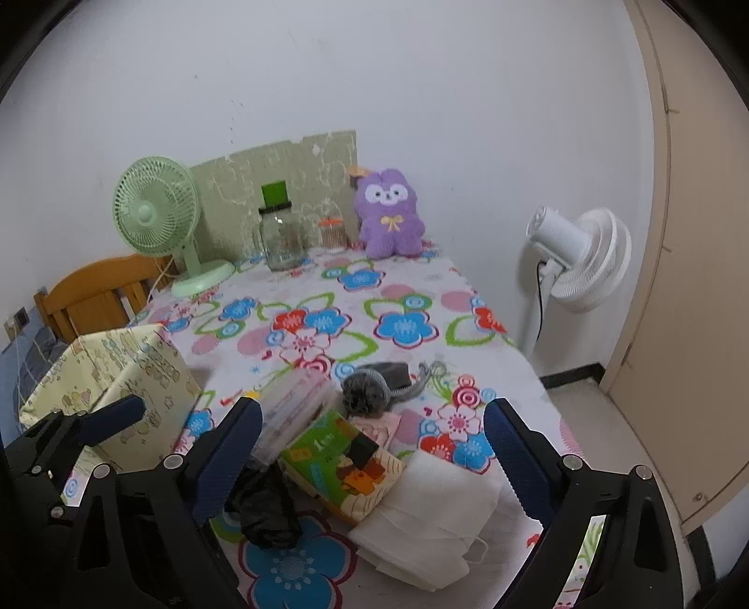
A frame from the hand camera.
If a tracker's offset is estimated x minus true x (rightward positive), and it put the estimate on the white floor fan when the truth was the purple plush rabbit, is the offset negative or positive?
positive

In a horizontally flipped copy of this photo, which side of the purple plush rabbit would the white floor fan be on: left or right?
left

